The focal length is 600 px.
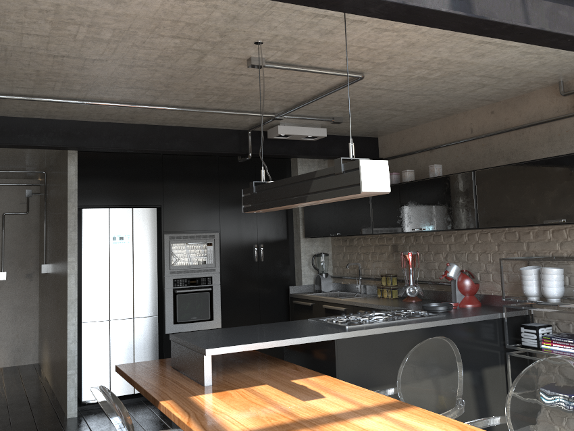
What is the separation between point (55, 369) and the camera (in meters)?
6.32

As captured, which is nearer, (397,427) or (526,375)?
(397,427)

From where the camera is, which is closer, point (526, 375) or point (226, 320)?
point (526, 375)

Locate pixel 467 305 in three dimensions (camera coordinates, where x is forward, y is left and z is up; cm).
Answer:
(456, -137, -68)

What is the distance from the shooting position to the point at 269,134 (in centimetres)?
514

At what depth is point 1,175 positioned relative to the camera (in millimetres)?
7741

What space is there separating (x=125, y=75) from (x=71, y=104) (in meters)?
0.85

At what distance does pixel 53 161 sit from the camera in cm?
669

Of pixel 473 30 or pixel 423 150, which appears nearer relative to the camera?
pixel 473 30

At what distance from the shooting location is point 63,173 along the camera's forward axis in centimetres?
583

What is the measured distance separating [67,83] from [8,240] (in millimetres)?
5247

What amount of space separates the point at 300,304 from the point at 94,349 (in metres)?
2.04

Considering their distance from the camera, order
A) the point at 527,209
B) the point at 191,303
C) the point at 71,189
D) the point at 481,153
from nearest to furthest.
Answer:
the point at 527,209 < the point at 481,153 < the point at 71,189 < the point at 191,303

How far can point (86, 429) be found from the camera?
509 cm

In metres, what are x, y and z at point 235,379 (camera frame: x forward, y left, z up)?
(3.33, 0.28, -0.89)

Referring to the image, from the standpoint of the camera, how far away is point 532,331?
3984mm

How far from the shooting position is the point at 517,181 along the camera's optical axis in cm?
388

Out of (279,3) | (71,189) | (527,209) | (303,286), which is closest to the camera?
(279,3)

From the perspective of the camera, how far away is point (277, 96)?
161 inches

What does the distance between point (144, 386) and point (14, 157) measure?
159 inches

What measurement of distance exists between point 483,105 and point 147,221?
337cm

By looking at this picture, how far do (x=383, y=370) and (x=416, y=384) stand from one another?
22.8 inches

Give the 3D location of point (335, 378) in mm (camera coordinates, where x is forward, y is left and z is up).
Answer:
(3257, -263, -870)
